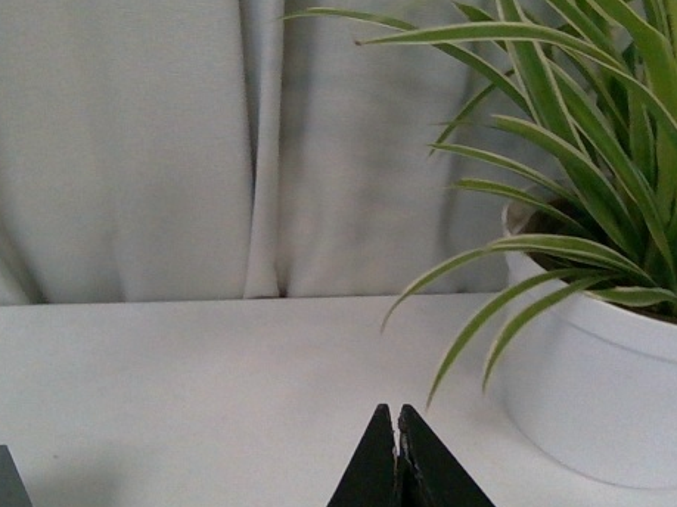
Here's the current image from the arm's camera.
Question: Pick the farther one: the point at (x=142, y=470) or the point at (x=512, y=58).
Answer: point at (x=142, y=470)

Question: How far away from the viewer does the point at (x=323, y=155) sit (centimeters)? Roughly is fine. Just the number.
Answer: 44

Question: Let me know the depth of the point at (x=129, y=299). Give it in centimeters. Roughly is fine. Just the number.
Answer: 51

